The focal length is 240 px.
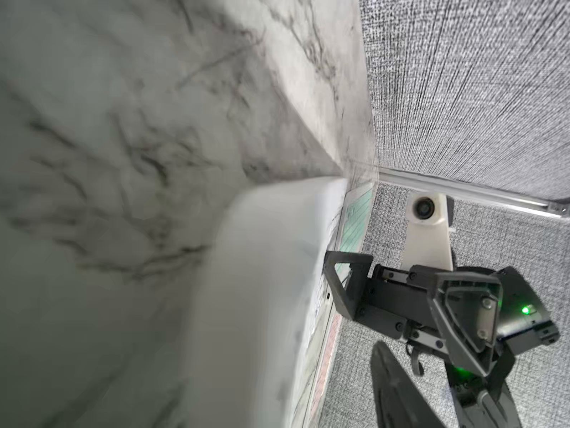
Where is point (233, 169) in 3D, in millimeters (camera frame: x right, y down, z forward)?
(-18, -15, 91)

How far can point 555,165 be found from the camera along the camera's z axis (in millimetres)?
376

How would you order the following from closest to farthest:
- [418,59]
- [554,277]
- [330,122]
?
[330,122]
[418,59]
[554,277]

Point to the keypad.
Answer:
[258,296]

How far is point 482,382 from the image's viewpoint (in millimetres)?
207

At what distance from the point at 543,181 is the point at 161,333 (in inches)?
27.40

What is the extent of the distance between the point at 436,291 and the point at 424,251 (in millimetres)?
64

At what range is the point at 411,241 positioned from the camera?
206 millimetres

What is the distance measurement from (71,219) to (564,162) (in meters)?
0.609

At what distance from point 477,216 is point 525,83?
470 mm

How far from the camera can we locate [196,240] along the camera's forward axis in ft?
0.274

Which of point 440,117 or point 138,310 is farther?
point 440,117

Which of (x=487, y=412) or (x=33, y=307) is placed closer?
(x=33, y=307)

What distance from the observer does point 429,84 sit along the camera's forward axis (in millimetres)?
301

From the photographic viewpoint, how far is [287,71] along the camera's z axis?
0.108 metres

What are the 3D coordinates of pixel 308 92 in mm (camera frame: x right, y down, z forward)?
(14, -64, 135)

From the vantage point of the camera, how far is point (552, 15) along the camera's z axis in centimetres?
17.9

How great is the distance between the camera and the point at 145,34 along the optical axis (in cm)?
5.5
